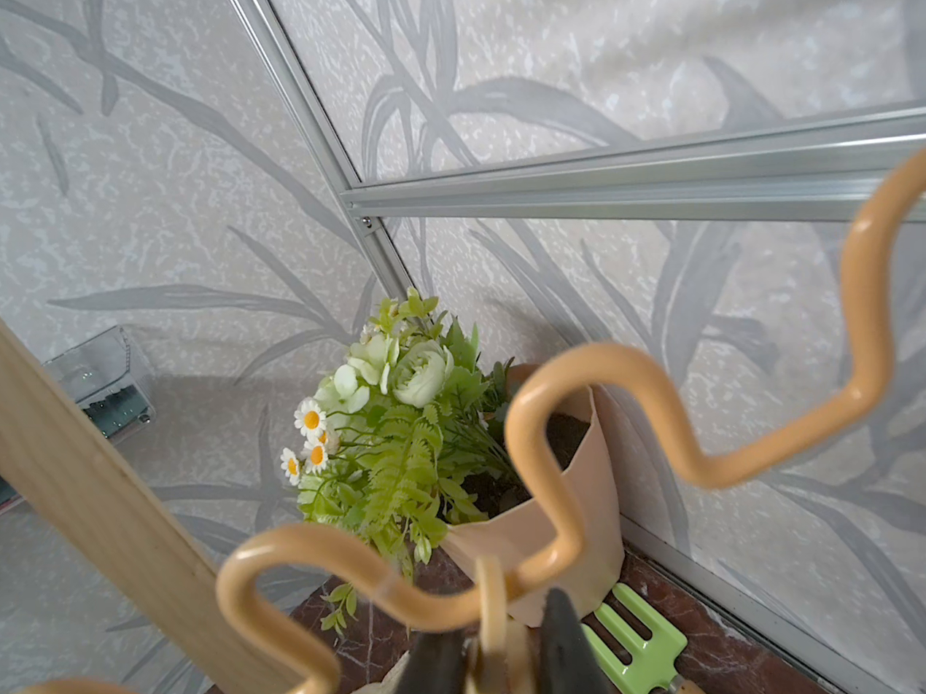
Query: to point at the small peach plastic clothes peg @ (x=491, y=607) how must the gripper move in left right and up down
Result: Left: 0.001 meters, up: 0.015 meters
